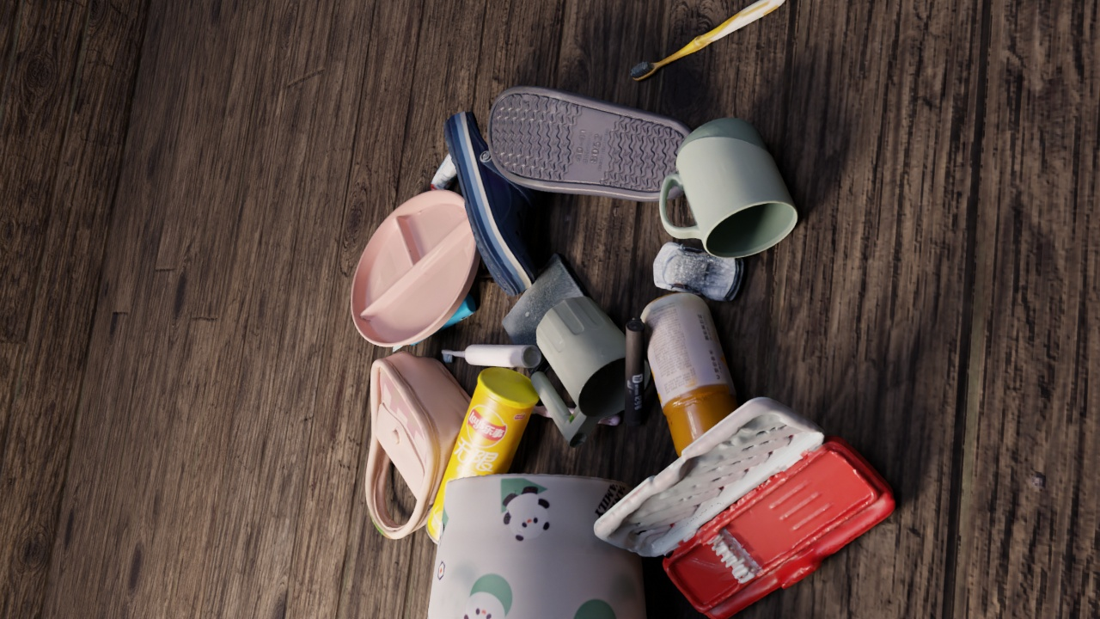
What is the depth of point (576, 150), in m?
0.83
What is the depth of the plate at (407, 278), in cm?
105.9
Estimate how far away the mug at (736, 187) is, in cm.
71.5
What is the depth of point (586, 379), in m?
0.78
